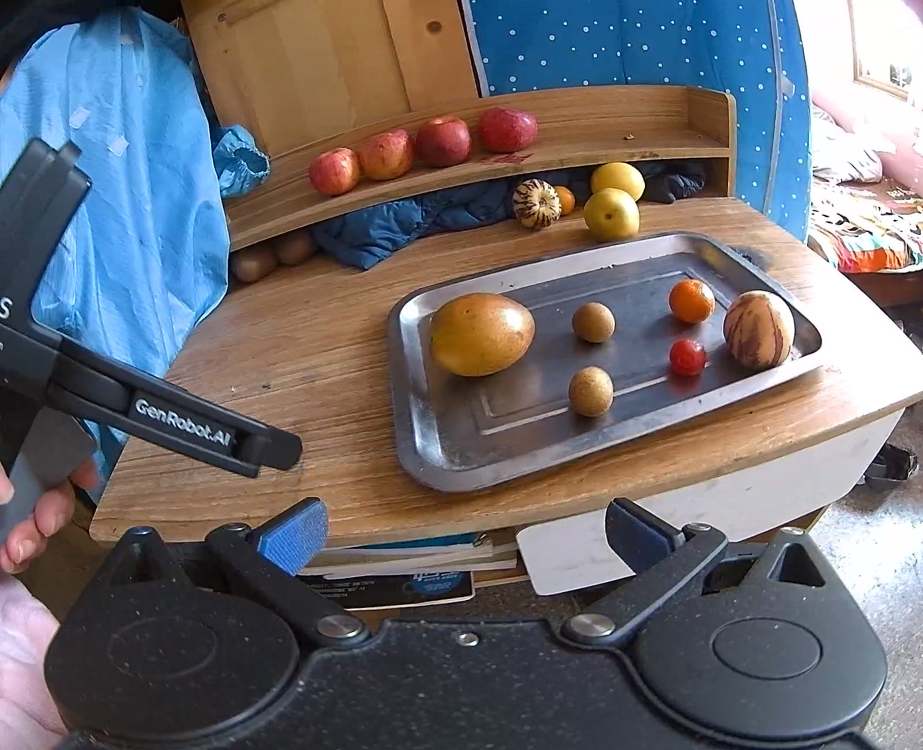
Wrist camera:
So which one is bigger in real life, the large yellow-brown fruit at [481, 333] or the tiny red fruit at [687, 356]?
The large yellow-brown fruit.

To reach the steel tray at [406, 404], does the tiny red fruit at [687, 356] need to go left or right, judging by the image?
Left.

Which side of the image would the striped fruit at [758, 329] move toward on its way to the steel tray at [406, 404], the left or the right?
Left.

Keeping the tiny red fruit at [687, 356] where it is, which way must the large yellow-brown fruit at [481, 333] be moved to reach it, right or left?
Right.

